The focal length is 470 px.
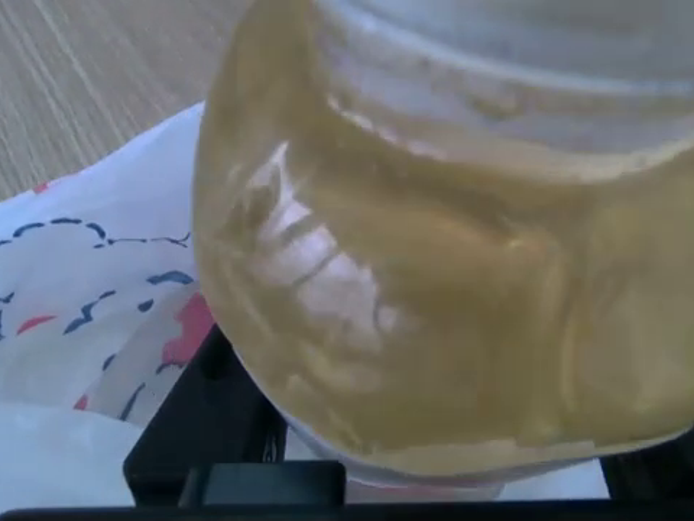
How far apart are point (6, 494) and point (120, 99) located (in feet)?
0.591

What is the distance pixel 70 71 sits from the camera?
0.809ft

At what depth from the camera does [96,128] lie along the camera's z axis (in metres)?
0.226

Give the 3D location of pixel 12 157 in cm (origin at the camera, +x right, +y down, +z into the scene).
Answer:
(-14.9, -4.6, 22.2)

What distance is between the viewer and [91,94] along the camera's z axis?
0.238m

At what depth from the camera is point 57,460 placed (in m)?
0.127

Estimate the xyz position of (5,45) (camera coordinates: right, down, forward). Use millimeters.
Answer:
(-179, -113, 260)

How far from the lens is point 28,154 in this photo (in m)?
0.222

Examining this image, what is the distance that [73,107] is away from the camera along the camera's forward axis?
0.234m

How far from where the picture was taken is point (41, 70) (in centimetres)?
24.9

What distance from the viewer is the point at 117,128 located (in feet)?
0.741

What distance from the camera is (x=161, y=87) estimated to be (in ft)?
0.776

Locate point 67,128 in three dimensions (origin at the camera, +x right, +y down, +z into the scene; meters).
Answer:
(-0.129, -0.062, 0.228)
